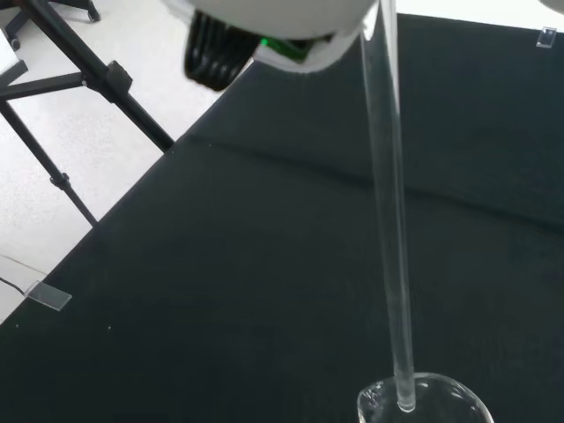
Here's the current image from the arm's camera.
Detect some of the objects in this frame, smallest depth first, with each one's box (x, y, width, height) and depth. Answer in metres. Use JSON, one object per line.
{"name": "clear tape piece", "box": [26, 281, 46, 30], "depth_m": 0.507}
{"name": "black tripod", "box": [0, 0, 174, 226], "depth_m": 0.613}

